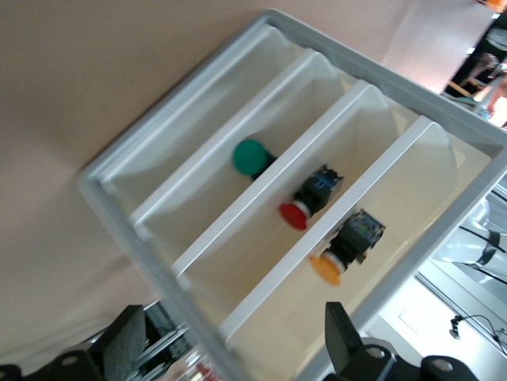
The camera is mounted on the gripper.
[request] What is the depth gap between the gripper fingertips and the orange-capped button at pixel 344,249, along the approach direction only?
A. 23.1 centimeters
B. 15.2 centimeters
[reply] B
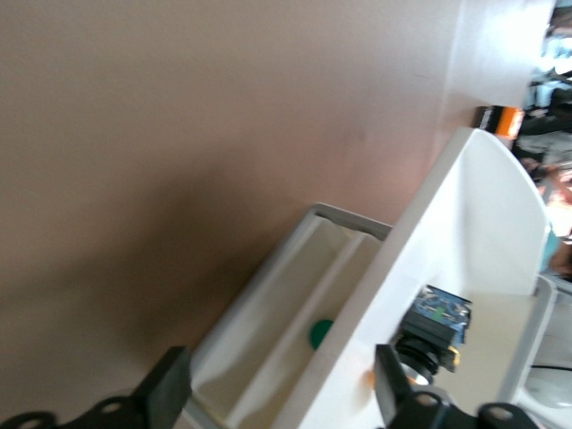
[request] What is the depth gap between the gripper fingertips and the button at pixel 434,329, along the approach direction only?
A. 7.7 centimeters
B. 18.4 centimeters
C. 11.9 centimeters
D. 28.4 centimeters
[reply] A
